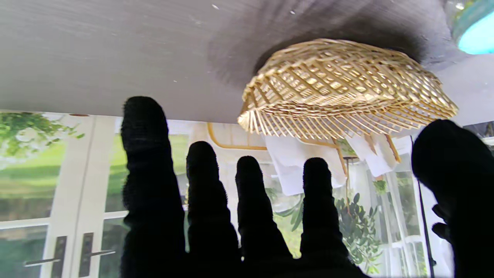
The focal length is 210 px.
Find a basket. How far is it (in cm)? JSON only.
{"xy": [337, 89], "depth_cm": 19.2}
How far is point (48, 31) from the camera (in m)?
0.20
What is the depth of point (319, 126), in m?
0.42
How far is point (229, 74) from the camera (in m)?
0.30
